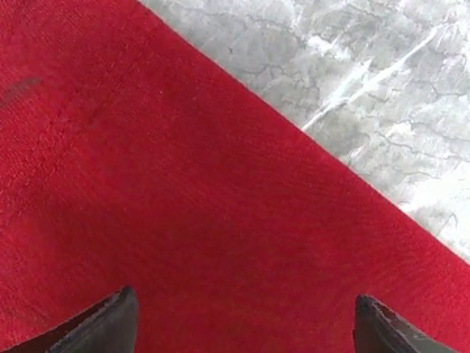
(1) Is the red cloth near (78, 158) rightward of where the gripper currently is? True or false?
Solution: False
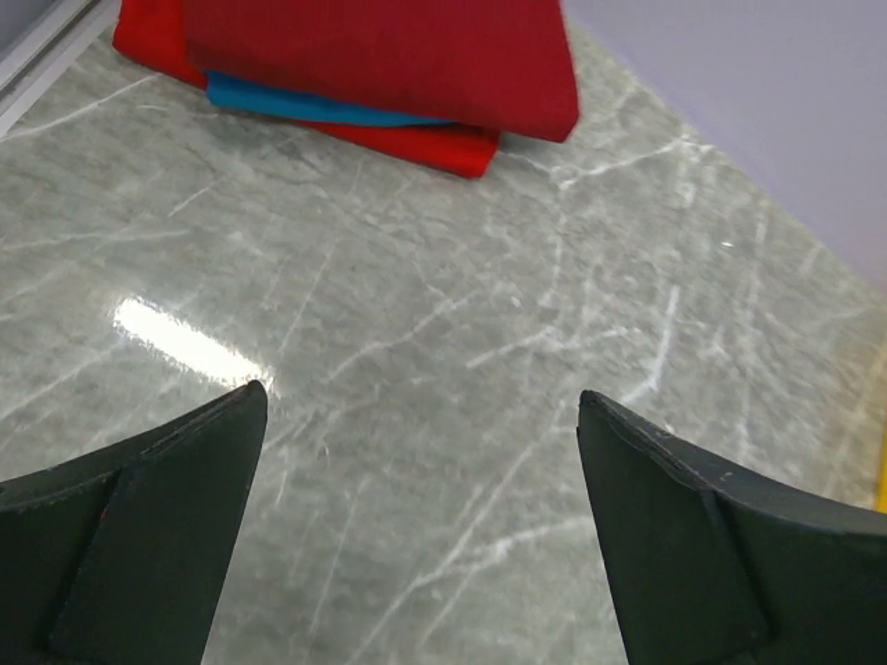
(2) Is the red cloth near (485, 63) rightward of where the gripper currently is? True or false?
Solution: True
